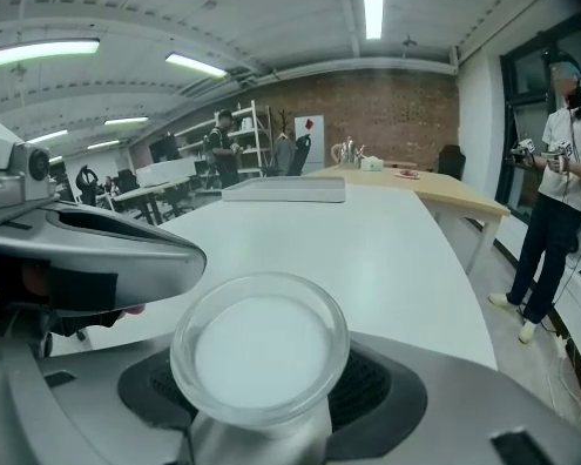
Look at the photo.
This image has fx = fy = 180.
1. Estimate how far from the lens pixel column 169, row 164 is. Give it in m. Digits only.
1.802
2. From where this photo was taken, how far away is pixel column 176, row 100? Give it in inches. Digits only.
143.2
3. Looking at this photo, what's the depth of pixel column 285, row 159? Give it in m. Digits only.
3.374
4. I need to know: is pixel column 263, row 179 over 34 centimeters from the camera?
yes
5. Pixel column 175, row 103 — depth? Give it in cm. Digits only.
383.1
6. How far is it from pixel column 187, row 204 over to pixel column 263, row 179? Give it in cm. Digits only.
371.9
